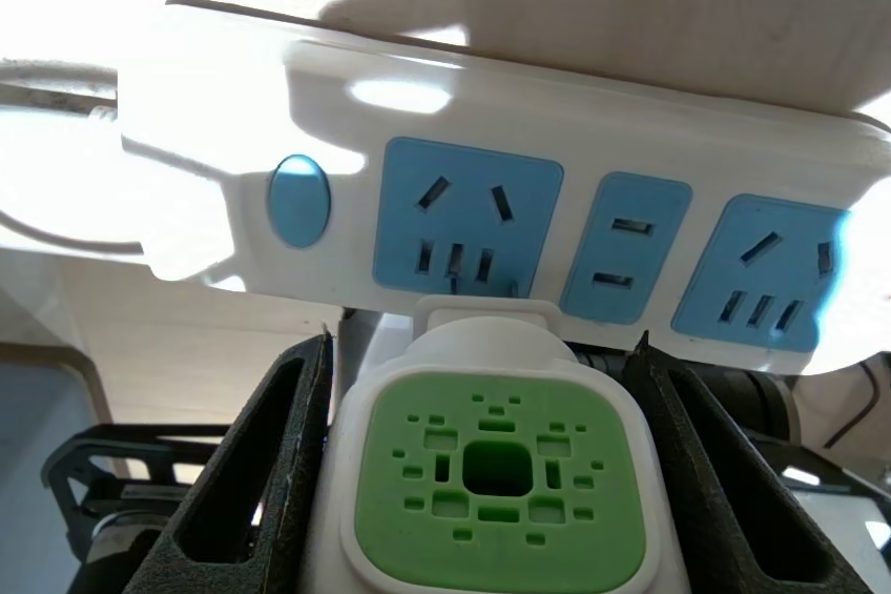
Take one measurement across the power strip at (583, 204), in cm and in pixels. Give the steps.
Real size ~ 15.9 cm
Edges: (123, 134), (871, 249)
Apparent size = sqrt((871 - 123)**2 + (249 - 134)**2) = 757 px
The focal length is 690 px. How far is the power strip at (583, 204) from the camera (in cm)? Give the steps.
Distance from the camera = focal length * real size / apparent size = 690 * 15.9 / 757 = 14.5 cm
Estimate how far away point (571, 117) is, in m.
0.14
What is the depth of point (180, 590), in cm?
7.0
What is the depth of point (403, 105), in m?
0.14
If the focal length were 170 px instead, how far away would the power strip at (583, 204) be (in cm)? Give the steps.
Distance from the camera = focal length * real size / apparent size = 170 * 15.9 / 757 = 3.6 cm
